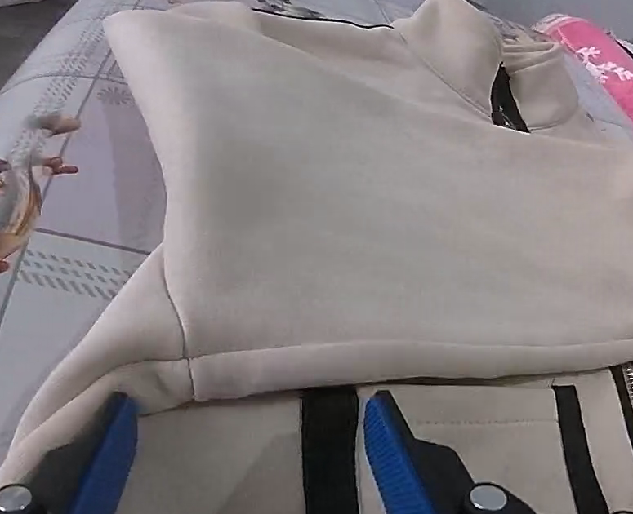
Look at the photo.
How far does point column 411, row 288 lie from the point of view of this shot (centimeters)? 17.5 cm
What is the distance between point column 411, row 288 and point column 60, row 401, measured point to point (centimeters)? 11.9 cm
Which sits in front relative to the camera, point column 306, row 157 or point column 247, row 16? point column 306, row 157
Point column 589, row 207 is how far from the camera (centimeters)? 28.2 cm
Distance from camera to point column 78, row 336: does it exceed 20 cm? no
How far is point column 60, row 401 from where the picture was taken (centimeters)? 10.3 cm
